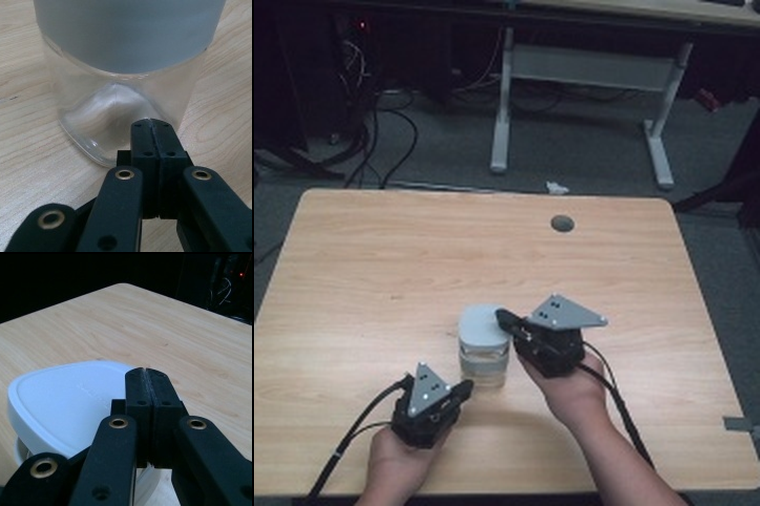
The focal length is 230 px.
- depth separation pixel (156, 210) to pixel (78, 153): 5.1 inches
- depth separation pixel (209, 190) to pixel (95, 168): 5.8 inches
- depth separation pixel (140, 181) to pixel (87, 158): 5.7 inches
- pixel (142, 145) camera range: 3.6 inches
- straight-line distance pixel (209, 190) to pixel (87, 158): 6.4 inches
